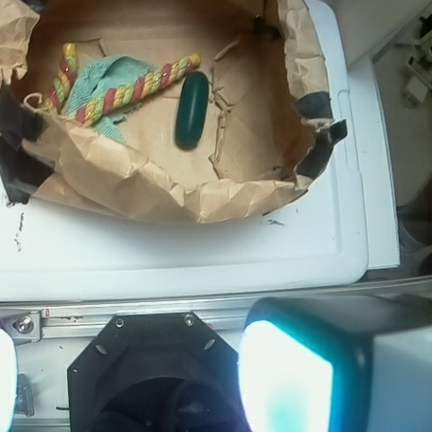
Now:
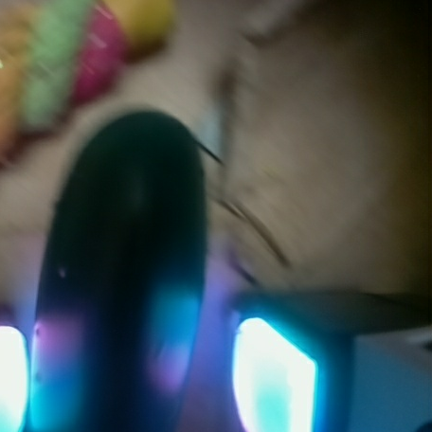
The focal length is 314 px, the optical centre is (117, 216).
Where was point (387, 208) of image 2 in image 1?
[250, 94]
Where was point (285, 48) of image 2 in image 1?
[227, 64]
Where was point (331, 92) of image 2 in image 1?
[236, 72]
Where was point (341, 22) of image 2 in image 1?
[239, 58]
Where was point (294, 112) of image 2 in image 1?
[228, 76]
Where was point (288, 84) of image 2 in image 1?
[227, 71]
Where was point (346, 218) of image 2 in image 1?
[241, 96]
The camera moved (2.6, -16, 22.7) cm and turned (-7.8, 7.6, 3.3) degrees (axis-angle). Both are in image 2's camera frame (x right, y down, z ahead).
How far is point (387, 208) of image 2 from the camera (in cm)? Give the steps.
Same point in image 1: (250, 94)
Lens distortion: too large to triangulate
Depth: about 5.8 cm
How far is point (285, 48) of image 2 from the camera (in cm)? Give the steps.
Same point in image 1: (227, 64)
Lens distortion: too large to triangulate
Depth: about 5.6 cm
